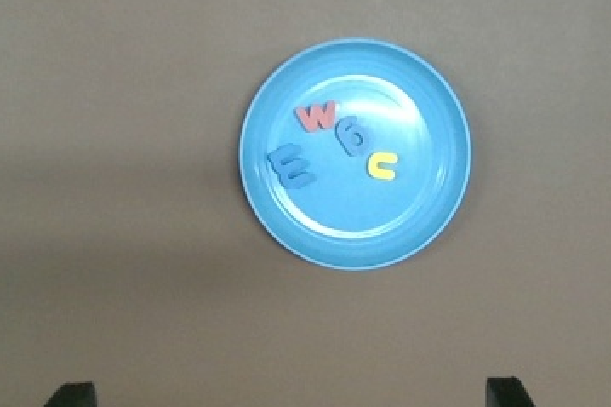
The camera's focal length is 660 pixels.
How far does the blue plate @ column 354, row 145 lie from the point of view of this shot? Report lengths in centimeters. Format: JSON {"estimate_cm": 57.9}
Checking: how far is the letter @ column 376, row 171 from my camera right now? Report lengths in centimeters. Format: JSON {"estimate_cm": 58.3}
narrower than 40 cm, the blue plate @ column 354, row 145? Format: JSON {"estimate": true}
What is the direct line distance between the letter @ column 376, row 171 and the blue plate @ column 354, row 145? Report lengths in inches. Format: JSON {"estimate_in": 1.2}
